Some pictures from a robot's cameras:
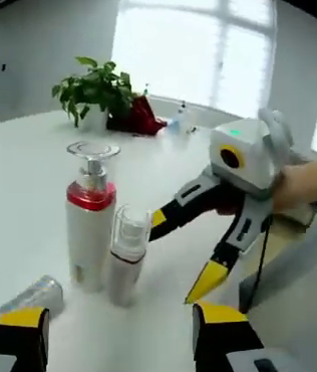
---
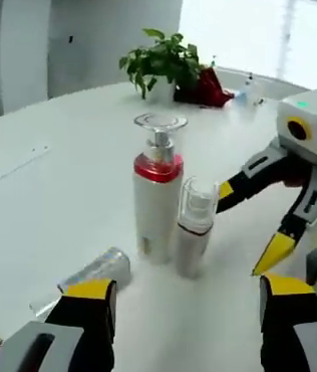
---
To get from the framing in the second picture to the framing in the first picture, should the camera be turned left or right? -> right
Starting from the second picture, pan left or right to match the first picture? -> right
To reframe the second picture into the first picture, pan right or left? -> right
